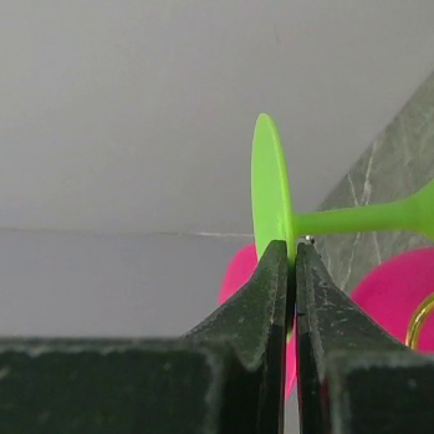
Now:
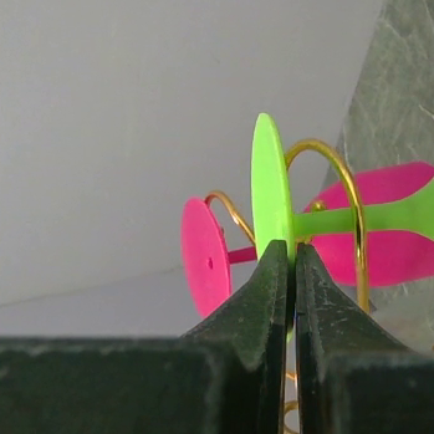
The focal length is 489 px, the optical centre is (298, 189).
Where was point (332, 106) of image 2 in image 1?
[372, 118]
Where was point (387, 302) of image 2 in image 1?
hidden
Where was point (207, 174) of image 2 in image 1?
[222, 150]
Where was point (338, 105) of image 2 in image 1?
[379, 119]
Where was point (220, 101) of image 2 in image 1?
[265, 81]
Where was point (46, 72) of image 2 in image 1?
out of view
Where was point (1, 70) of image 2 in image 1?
out of view
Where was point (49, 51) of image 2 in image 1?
out of view
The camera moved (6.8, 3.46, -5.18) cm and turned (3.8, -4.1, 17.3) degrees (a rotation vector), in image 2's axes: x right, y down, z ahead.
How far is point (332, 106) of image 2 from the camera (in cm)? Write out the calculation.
Same point in image 1: (372, 118)
Lens distortion: small
With the camera's turn undone = (372, 118) rotated by (-3.8, 4.1, -17.3) degrees = (387, 126)
Shift in x = 387 - 332 = 55 px
Pixels from centre = 387 - 298 = 89 px
Depth = (focal length · move right - pixels from centre · move ahead) / shift = (489 · 6.8 - 89 · (-5.18)) / 55 = (3325.2 - (-461.02)) / 55 = 3786.22 / 55 = 68.8 cm
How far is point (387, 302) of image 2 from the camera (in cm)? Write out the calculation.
Same point in image 1: hidden, so can't triangulate
Estimated depth ≈ 67.0 cm
